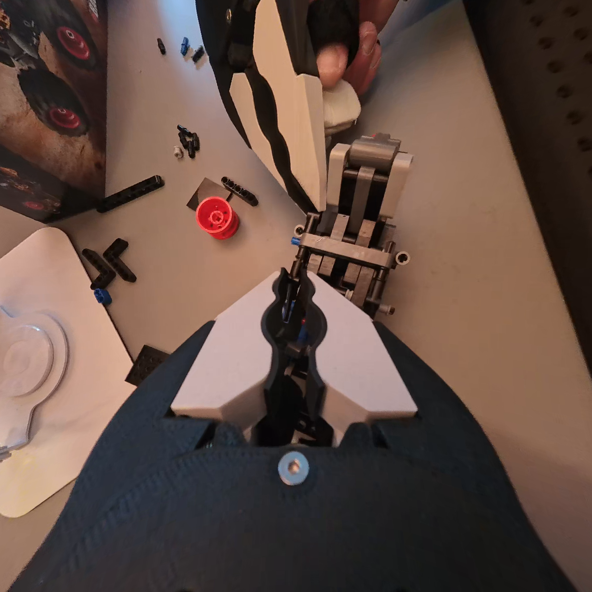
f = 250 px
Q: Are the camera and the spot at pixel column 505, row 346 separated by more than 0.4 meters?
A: no
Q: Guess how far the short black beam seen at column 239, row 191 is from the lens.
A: about 0.222 meters
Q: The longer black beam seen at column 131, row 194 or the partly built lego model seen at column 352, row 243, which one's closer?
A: the partly built lego model
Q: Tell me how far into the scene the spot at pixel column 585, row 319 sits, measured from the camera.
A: about 0.163 meters
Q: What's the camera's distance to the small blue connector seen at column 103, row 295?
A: about 0.221 meters
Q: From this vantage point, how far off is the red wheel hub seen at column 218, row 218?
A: about 0.214 meters
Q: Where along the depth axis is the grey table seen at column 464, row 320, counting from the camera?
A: about 0.181 meters
